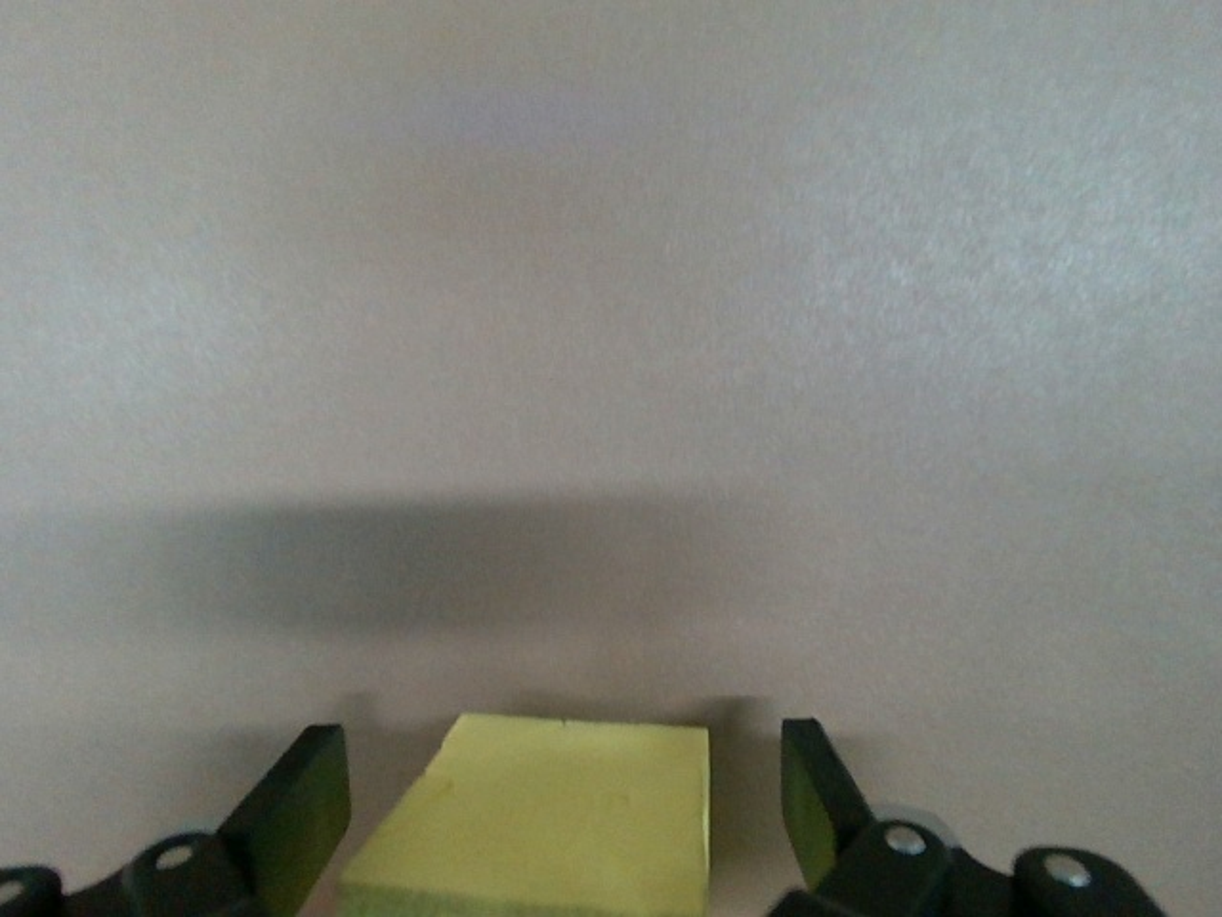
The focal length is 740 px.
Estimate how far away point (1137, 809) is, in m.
0.155
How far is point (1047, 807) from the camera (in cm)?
15.8
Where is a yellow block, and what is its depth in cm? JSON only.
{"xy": [545, 812], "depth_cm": 13.3}
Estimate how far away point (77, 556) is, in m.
0.186
